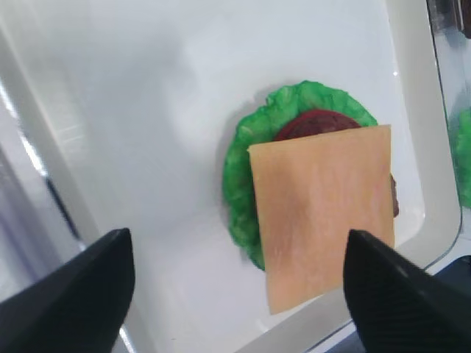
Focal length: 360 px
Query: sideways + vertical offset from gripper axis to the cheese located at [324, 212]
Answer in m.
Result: It's 0.045 m to the right and 0.022 m down in the gripper's frame.
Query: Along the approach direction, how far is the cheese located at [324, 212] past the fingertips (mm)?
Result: I'd say 58 mm.
